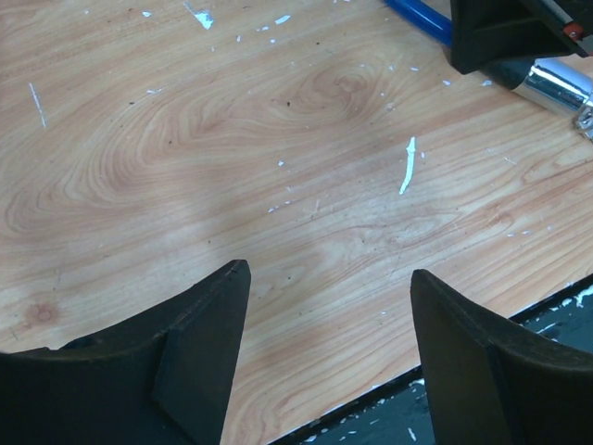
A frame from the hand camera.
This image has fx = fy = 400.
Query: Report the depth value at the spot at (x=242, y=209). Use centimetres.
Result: about 21.9 centimetres
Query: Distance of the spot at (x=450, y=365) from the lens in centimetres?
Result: about 9.5 centimetres
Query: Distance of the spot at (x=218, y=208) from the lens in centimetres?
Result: about 21.8 centimetres
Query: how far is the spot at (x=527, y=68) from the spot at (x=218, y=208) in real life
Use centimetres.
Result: about 18.7 centimetres
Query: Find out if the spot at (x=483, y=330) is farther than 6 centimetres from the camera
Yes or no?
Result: yes
